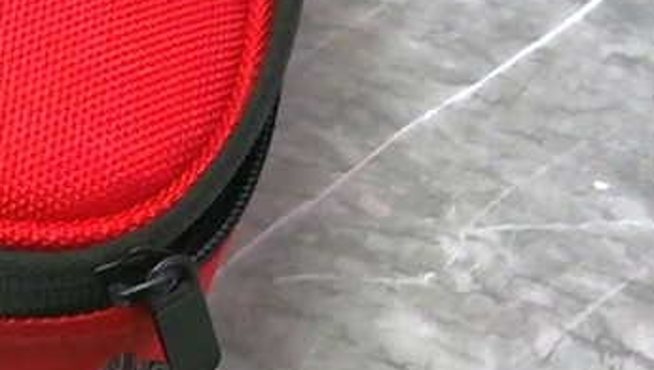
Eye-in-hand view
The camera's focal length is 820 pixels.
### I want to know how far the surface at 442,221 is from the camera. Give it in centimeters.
25.4 centimeters

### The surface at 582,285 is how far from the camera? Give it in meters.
0.256 meters

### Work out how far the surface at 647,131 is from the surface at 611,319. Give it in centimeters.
7.0 centimeters

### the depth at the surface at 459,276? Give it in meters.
0.247 meters

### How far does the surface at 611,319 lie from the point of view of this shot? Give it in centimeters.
25.3 centimeters

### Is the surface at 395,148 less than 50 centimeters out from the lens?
yes

